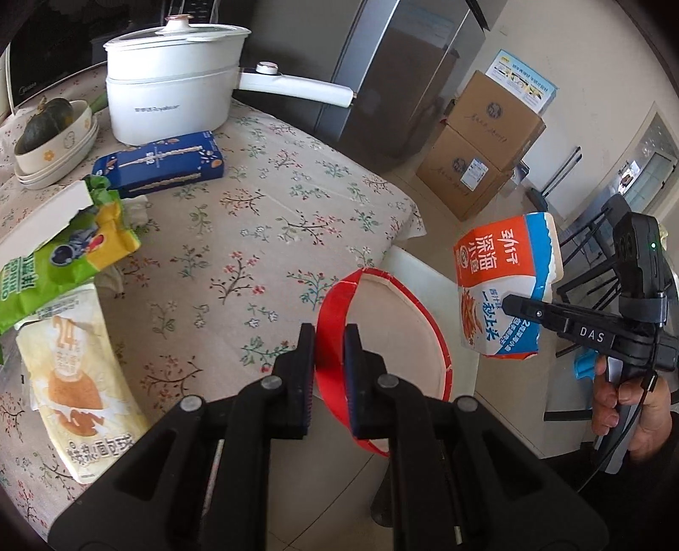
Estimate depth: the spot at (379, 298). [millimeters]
That's 182 millimeters.
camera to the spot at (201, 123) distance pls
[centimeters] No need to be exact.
31 centimeters or so.
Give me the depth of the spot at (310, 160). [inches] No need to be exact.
The spot at (310, 160) sits about 15 inches away.
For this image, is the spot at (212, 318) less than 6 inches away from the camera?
nope
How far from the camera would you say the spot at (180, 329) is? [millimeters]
I'd estimate 192 millimeters.
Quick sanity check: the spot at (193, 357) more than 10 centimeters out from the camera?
yep
